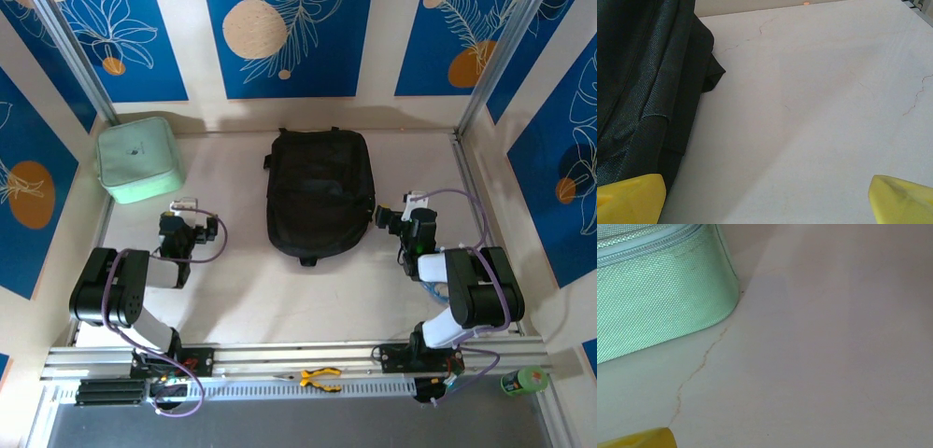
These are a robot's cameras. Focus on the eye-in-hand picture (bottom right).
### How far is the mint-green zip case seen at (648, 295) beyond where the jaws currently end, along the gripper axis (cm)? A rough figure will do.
11

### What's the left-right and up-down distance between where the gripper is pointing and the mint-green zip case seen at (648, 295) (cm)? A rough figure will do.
left 11 and up 2

